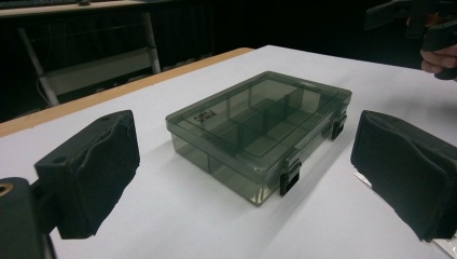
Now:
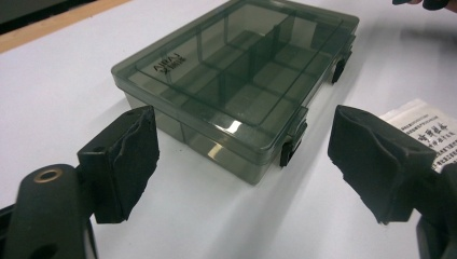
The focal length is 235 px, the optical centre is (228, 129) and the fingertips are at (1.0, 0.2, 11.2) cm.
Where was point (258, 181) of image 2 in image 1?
[261, 203]
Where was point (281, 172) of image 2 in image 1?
[281, 200]
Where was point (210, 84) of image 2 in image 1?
[232, 131]
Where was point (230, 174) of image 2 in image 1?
[240, 197]
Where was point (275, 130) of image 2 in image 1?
[272, 160]
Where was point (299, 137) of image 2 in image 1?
[293, 171]
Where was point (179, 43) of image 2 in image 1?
[213, 104]
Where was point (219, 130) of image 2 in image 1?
[233, 157]
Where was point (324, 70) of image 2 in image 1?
[317, 126]
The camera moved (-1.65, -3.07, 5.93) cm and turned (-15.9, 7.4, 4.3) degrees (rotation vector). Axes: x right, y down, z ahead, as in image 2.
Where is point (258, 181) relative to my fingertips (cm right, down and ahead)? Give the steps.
Same point in image 1: (261, 203)
Lens distortion: small
With the camera's turn undone = (261, 203) rotated by (15.9, -7.4, -4.3) degrees = (232, 134)
Parallax in y = 134 - 181 = -47 px
Pixels from centre = 134 - 129 = 5 px
Depth = (focal length * move down - pixels from centre * move ahead) / parallax = (235 * (-3.07) - 5 * 5.93) / (-47) = (-721.45 - 29.65) / (-47) = -751.1 / (-47) = 16.0 cm
Right of the camera = (x - centre x) * depth / focal length = (258 - 228) * 16.0 / 235 = 2.0 cm
Down from the camera = (y - centre y) * depth / focal length = (181 - 129) * 16.0 / 235 = 3.5 cm
Offset = (right, down, depth) - fingertips = (2.0, 3.5, 16.0) - (1.0, 0.2, 11.2) = (1.0, 3.3, 4.8) cm
If I closed now, would that point be between the fingertips? no
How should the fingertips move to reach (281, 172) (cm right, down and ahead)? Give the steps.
Same point in image 1: (281, 200)
Lens distortion: small
With the camera's turn undone = (281, 200) rotated by (15.9, -7.4, -4.3) degrees = (251, 129)
Parallax in y = 129 - 172 = -43 px
Pixels from centre = 129 - 129 = 0 px
Depth = (focal length * move down - pixels from centre * move ahead) / parallax = (235 * (-3.07) - 0 * 5.93) / (-43) = (-721.45 - 0) / (-43) = -721.45 / (-43) = 16.8 cm
Right of the camera = (x - centre x) * depth / focal length = (281 - 228) * 16.8 / 235 = 3.8 cm
Down from the camera = (y - centre y) * depth / focal length = (172 - 129) * 16.8 / 235 = 3.1 cm
Offset = (right, down, depth) - fingertips = (3.8, 3.1, 16.8) - (1.0, 0.2, 11.2) = (2.8, 2.9, 5.6) cm
If I closed now, would that point be between the fingertips? no
